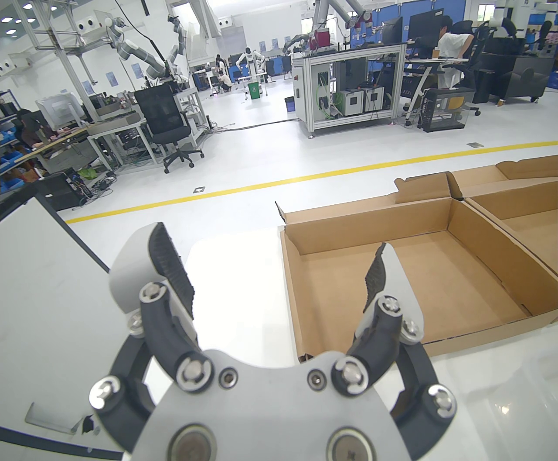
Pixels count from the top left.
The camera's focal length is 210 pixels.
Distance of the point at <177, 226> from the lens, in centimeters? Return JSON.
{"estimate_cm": 185.2}

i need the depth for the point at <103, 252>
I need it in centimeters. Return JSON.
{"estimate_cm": 174.2}

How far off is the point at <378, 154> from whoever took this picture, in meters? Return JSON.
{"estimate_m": 2.257}

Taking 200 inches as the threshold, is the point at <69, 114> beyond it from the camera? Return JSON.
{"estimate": false}

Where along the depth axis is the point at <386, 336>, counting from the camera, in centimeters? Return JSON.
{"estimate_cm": 7.4}

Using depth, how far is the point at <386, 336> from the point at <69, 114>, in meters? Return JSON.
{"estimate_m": 4.564}

